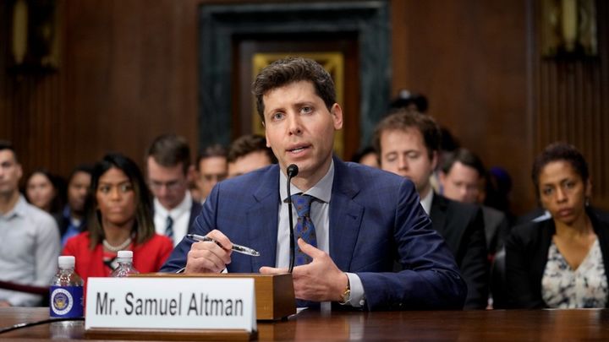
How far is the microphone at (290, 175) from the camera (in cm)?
468.9
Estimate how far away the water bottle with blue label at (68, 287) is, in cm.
455.8
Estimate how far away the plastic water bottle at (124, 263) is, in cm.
482.0
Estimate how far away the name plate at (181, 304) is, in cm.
368.1
